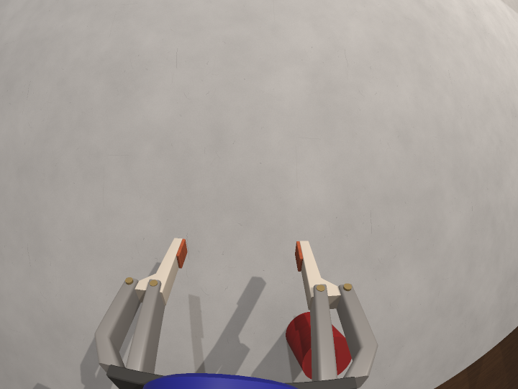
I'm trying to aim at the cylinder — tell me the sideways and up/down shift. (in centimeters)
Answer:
Right 4.4 centimetres and down 6.4 centimetres.
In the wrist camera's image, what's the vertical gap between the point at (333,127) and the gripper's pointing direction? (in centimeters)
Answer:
Up 6.2 centimetres.
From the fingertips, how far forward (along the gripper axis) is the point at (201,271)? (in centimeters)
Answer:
Roughly 1.1 centimetres.
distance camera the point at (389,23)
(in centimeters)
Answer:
Roughly 23.6 centimetres.
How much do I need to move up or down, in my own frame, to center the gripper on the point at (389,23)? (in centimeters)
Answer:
Up 18.1 centimetres.
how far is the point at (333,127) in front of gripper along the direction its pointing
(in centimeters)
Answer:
Roughly 8.2 centimetres.
